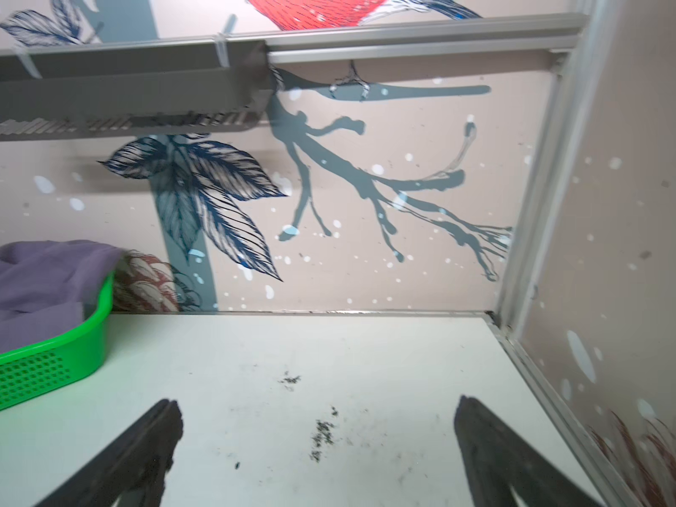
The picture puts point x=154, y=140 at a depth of 0.463 metres.
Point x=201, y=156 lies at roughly 0.474 metres from the camera.
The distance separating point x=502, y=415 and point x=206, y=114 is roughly 0.495 metres.
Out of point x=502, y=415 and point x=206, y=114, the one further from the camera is point x=502, y=415.
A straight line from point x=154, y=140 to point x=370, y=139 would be 0.364 metres long.
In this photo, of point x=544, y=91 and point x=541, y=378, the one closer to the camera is point x=544, y=91.
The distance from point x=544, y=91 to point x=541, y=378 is 0.412 metres.
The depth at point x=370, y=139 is 0.460 metres.
